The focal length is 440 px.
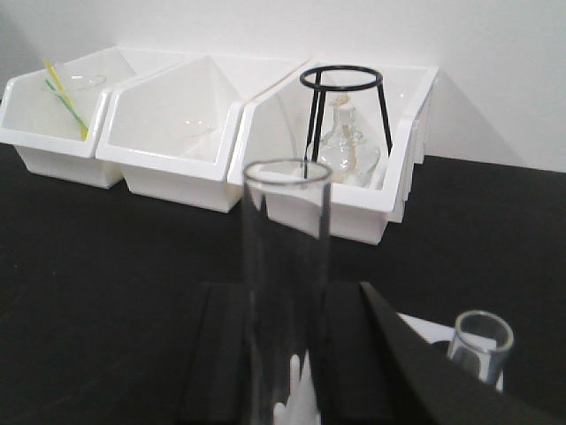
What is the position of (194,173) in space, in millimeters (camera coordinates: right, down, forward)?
(-85, -25, 423)

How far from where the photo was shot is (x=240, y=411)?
0.233 ft

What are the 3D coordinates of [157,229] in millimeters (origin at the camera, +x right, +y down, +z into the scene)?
(-125, 31, 443)

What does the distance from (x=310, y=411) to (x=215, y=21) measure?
1.912 ft

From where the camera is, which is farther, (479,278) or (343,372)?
(479,278)

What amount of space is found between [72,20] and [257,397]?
74.8 centimetres

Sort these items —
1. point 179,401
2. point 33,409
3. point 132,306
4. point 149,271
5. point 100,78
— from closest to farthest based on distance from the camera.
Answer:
point 179,401 → point 33,409 → point 132,306 → point 149,271 → point 100,78

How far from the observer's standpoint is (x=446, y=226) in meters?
0.428

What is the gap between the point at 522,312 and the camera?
33.1 cm

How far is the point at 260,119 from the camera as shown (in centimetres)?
43.3

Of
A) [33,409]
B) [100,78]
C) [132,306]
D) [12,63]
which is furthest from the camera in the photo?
[12,63]

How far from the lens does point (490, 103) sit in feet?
1.676

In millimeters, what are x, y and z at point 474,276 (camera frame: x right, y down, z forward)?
(159, 65, 367)

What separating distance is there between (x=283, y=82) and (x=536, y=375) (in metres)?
0.356

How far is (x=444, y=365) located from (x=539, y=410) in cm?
25.0

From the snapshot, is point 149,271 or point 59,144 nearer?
point 149,271

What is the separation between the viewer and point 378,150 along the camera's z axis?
47.1 centimetres

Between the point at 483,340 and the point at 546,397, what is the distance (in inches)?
4.94

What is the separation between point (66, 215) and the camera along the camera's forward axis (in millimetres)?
473

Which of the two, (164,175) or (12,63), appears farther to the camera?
(12,63)

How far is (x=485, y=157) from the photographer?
541 mm

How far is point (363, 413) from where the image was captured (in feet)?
0.234

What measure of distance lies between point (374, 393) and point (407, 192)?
1.221ft
